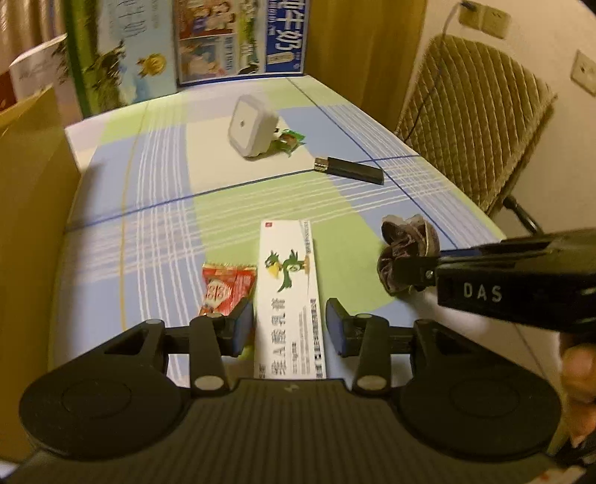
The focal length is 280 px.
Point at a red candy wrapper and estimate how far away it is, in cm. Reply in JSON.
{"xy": [228, 285], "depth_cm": 19.0}
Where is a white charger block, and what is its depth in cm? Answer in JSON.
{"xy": [251, 131], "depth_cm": 30.2}
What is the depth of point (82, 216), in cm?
24.1
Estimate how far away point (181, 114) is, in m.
0.406
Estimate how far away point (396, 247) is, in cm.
19.4
